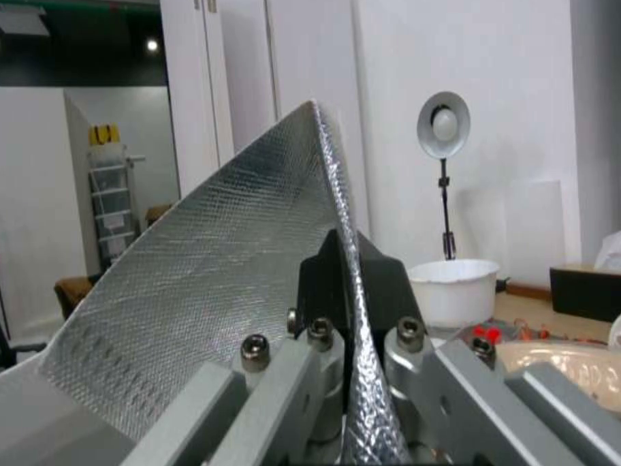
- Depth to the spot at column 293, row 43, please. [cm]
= 139.0
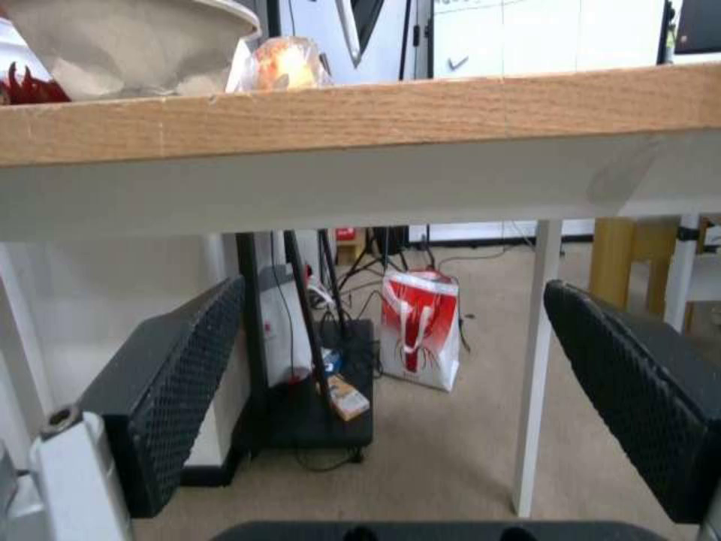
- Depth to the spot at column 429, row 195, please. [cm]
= 26.1
